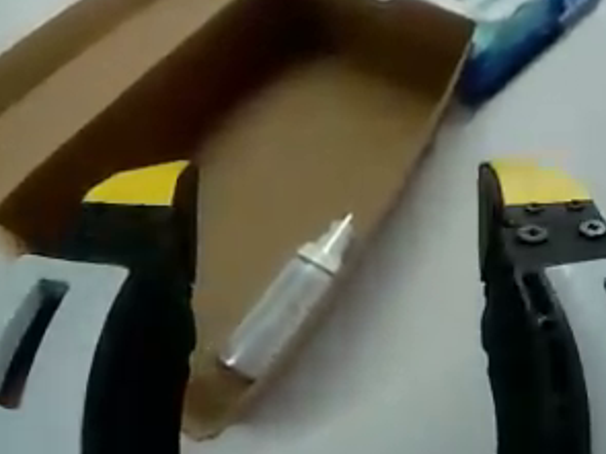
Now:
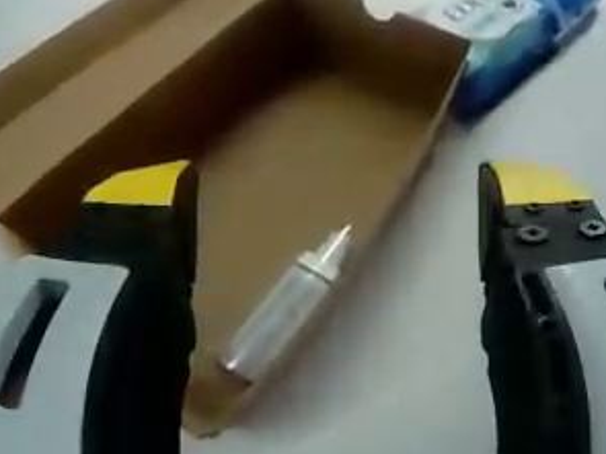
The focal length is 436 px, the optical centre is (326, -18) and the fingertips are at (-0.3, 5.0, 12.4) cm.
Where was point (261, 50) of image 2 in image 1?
[259, 31]
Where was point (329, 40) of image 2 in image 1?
[328, 17]
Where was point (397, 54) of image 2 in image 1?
[398, 32]
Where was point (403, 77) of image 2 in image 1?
[405, 57]
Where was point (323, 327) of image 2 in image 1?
[324, 322]
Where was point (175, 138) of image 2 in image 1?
[172, 123]
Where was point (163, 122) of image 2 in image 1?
[159, 107]
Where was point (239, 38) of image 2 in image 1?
[236, 18]
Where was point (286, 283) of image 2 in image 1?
[287, 276]
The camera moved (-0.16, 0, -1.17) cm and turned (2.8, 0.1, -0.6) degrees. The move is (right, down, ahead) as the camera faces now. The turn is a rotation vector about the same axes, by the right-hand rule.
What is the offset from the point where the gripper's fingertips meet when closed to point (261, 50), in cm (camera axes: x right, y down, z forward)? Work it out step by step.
In image 1: (259, 31)
Lens distortion: small
Without the rotation = (259, 31) rotated by (-2.8, -0.1, 0.6) degrees = (257, 52)
Disparity in x = 257 - 261 = -4 px, too small to triangulate
Estimated depth ≈ 33.9 cm
Right of the camera = (x - centre x) × depth / focal length = (261 - 326) × 33.9 / 436 = -5.1 cm
Down from the camera = (y - centre y) × depth / focal length = (50 - (-18)) × 33.9 / 436 = 5.3 cm
Offset = (right, down, depth) - fingertips = (-5.1, 5.3, 33.9) - (-0.3, 5.0, 12.4) = (-4.8, 0.3, 21.5) cm
Would the fingertips close on that exact spot? no
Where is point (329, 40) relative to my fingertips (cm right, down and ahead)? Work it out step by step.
In image 1: (328, 17)
Lens distortion: small
Without the rotation = (328, 17) rotated by (-2.8, -0.1, 0.6) degrees = (327, 39)
Disparity in x = 327 - 329 = -2 px, too small to triangulate
Estimated depth ≈ 36.2 cm
Right of the camera = (x - centre x) × depth / focal length = (329 - 326) × 36.2 / 436 = 0.2 cm
Down from the camera = (y - centre y) × depth / focal length = (40 - (-18)) × 36.2 / 436 = 4.8 cm
Offset = (right, down, depth) - fingertips = (0.2, 4.8, 36.2) - (-0.3, 5.0, 12.4) = (0.5, -0.2, 23.8) cm
Would the fingertips close on that exact spot? no
